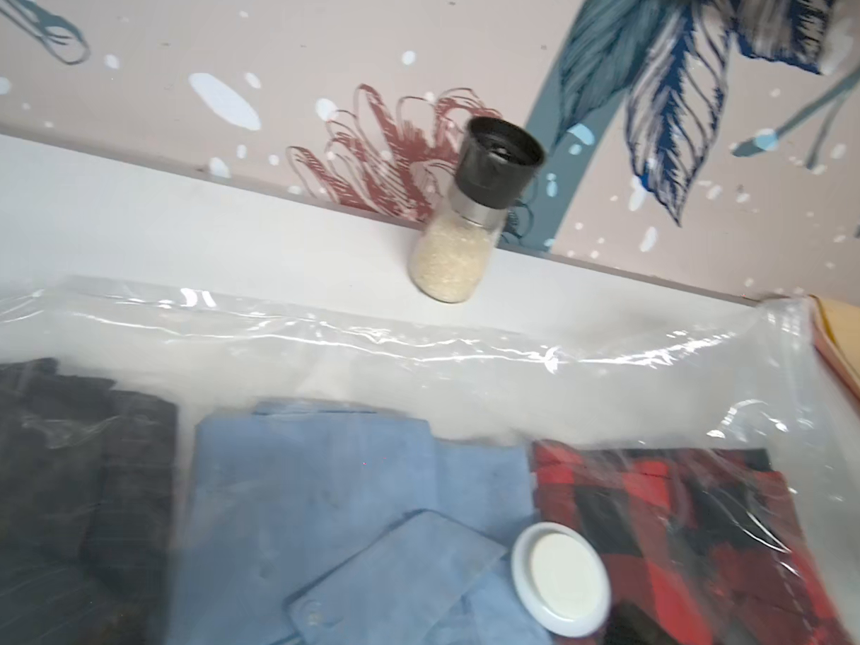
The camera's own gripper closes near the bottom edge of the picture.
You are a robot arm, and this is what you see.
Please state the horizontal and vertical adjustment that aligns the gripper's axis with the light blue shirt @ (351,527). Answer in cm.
1.0 left; 10.5 down

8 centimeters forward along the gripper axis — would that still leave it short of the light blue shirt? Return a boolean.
True

